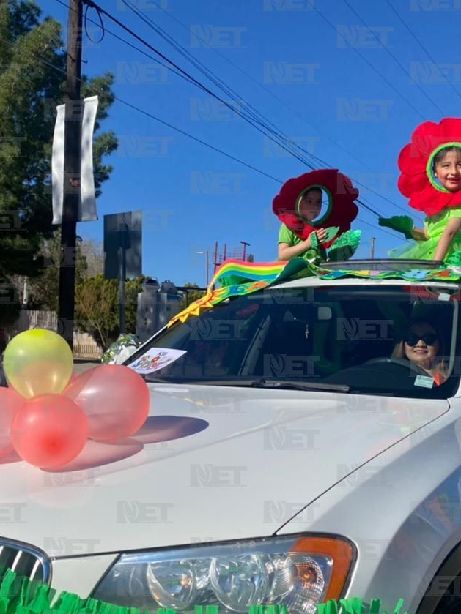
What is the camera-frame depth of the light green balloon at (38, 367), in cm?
252.5
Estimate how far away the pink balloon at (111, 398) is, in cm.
236.5
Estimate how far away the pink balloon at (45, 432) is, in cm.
213.9
